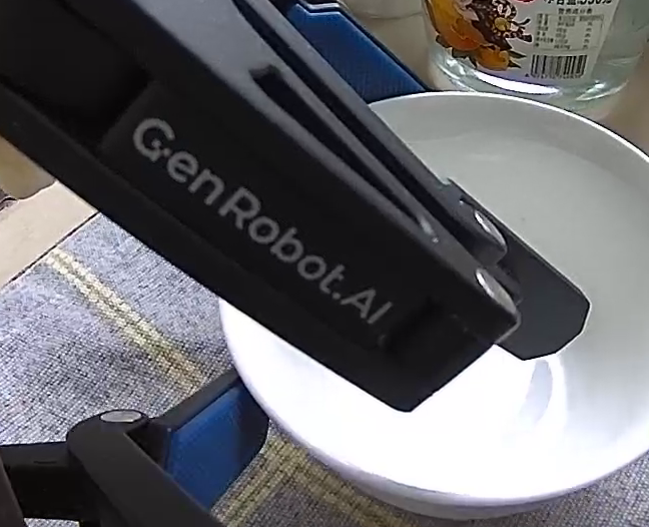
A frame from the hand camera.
### I want to know how far the point at <212, 175> is from the camera. Report lengths in cm. Format: JSON
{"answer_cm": 6.7}

### The point at <372, 227> to the bowl seen at <600, 219>, how far in cm? Format: JSON
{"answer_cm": 10.5}

### At what distance from the camera does the point at <354, 47> appear in cm? Format: JSON
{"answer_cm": 17.3}

### Checking: how far is the bowl seen at <600, 219> from my camera right now in cm? Format: JSON
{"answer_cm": 16.1}

### Please determine how far apart the point at <50, 429> and the point at <212, 175> are. Report lengths in cm. Format: JSON
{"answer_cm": 17.9}

### the depth at the point at <302, 483> in cm? Format: JSON
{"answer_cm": 20.1}

### please estimate depth for the point at <536, 239>
Report lengths in cm. Format: JSON
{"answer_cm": 17.2}

### Pick the nearer of the point at <453, 96> and the point at <50, 429>. Format: JSON
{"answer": "point at <453, 96>"}

